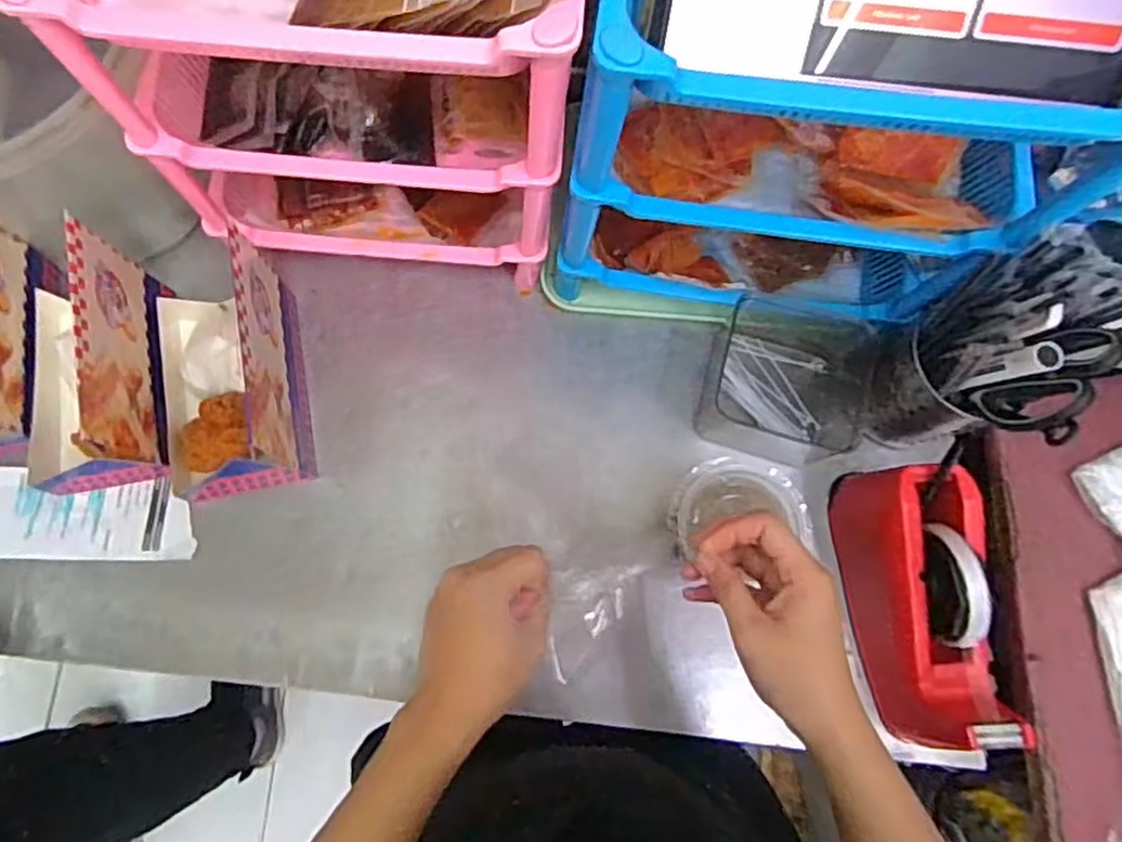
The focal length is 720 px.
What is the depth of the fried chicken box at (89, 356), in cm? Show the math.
Opposite edges: (73, 220), (71, 492)
Physical span ≈ 21.8 cm
Span in pixels = √((73 - 71)² + (492 - 220)²) = 272 px
Depth = focal length · physical span / span in pixels = 720 · 21.8 / 272 = 57.7 cm
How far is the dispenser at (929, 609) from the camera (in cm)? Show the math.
Opposite edges: (899, 466), (960, 754)
Physical span ≈ 22.1 cm
Span in pixels = √((960 - 899)² + (754 - 466)²) = 294 px
Depth = focal length · physical span / span in pixels = 720 · 22.1 / 294 = 54.1 cm
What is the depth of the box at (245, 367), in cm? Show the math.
Opposite edges: (233, 232), (265, 489)
Physical span ≈ 20.6 cm
Span in pixels = √((265 - 233)² + (489 - 232)²) = 259 px
Depth = focal length · physical span / span in pixels = 720 · 20.6 / 259 = 57.3 cm
